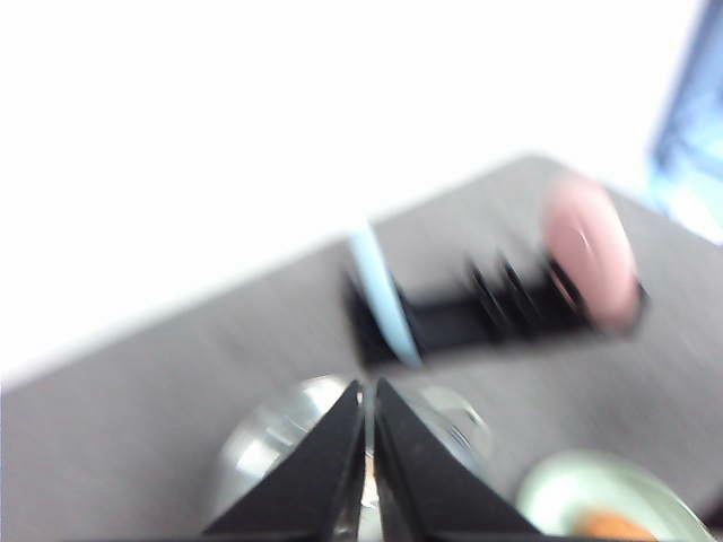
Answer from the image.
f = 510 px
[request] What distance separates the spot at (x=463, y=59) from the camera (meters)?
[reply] 0.91 meters
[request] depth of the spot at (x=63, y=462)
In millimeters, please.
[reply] 613 millimeters
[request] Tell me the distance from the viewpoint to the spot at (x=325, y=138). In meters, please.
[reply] 0.82 meters
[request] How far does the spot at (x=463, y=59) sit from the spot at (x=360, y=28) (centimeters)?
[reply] 23 centimeters
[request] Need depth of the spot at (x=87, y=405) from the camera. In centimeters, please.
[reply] 67 centimeters
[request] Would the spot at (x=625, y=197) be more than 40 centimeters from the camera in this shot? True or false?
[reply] true
